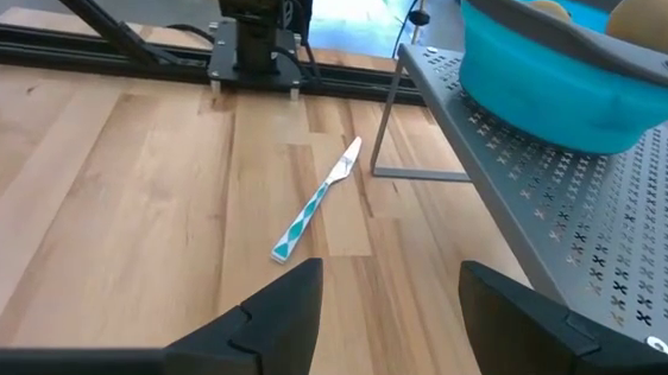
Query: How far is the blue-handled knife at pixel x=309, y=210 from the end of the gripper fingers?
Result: About 11.1 inches.
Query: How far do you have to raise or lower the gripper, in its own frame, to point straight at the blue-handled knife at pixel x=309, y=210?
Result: Down 3.2 inches.
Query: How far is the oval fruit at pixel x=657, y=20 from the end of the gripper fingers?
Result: About 11.2 inches.
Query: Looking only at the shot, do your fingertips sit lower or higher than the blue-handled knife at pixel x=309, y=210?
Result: Lower.
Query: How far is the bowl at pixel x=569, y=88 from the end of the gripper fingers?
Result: About 6.8 inches.
